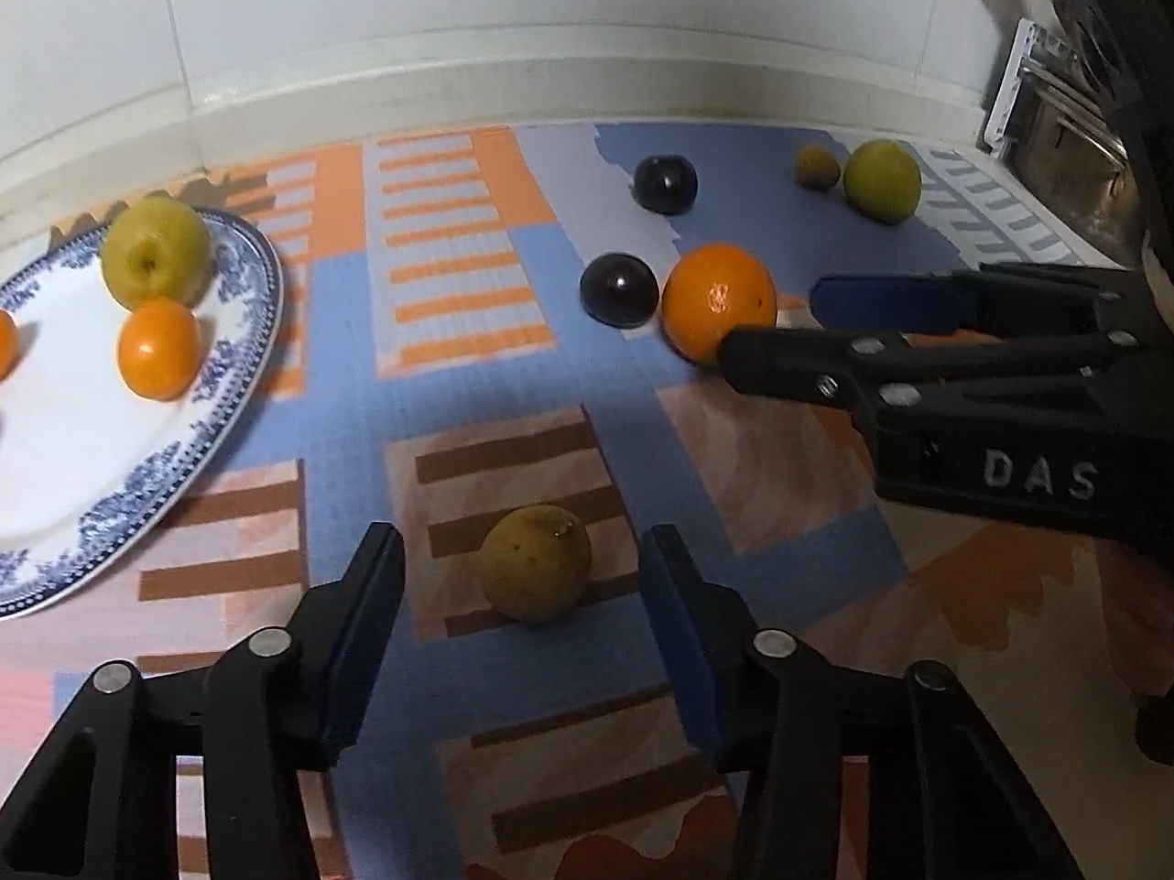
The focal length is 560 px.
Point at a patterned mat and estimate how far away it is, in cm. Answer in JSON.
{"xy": [343, 412], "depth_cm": 17.3}
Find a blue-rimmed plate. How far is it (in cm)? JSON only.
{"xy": [61, 558], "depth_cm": 12.0}
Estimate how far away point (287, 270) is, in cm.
22.4
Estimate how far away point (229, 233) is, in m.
0.223
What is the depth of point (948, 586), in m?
0.127
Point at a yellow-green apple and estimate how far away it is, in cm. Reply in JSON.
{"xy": [155, 253], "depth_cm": 17.8}
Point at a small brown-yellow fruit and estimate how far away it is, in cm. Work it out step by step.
Position in the image: (537, 563)
Endpoints: (479, 571), (593, 556)
Size in the image = √((593 − 479)² + (571 − 556)²) = 115 px
Real size ≈ 2.6 cm
Distance from the camera = focal length × real size / size in the image = 560 × 2.6 / 115 = 12.7 cm
